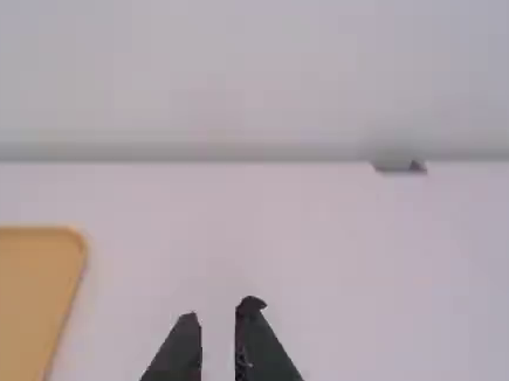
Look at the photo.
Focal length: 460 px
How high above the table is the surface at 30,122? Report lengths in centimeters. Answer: 4.2 centimetres
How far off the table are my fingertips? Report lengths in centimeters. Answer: 20.9 centimetres
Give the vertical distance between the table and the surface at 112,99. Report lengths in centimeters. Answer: 7.4 centimetres
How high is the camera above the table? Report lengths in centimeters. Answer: 28.7 centimetres
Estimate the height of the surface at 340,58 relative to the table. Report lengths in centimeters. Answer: 12.8 centimetres
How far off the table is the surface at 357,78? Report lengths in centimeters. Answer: 10.3 centimetres
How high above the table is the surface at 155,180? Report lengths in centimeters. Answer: 0.0 centimetres
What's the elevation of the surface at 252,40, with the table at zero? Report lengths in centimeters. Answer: 14.9 centimetres
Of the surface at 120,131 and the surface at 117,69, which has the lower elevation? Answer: the surface at 120,131
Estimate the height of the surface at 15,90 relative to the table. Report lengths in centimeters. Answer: 8.6 centimetres
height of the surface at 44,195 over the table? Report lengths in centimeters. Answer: 0.0 centimetres
